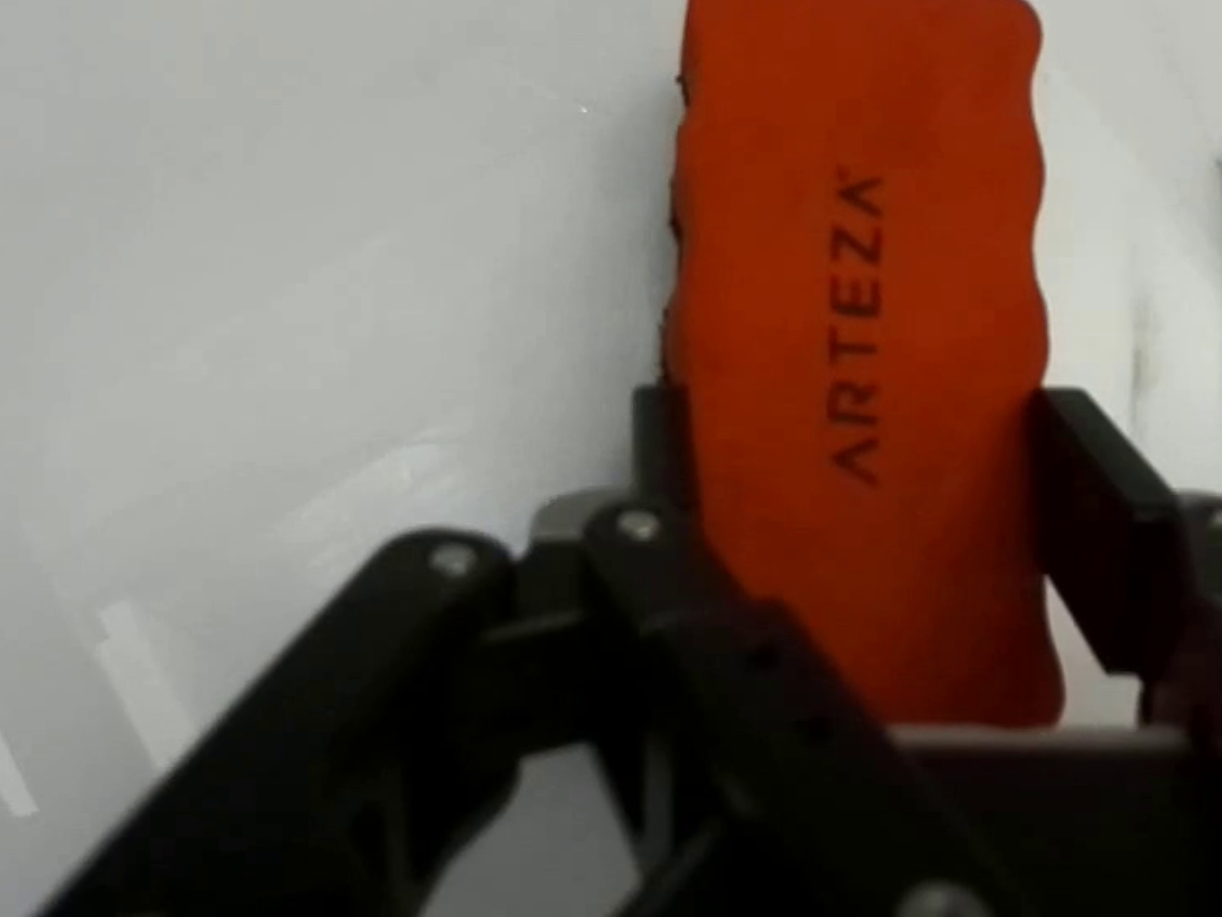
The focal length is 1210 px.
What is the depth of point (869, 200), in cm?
17.0
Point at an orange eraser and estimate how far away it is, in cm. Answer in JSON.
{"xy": [864, 274], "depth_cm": 16.7}
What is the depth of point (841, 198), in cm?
16.9
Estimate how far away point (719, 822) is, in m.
0.085
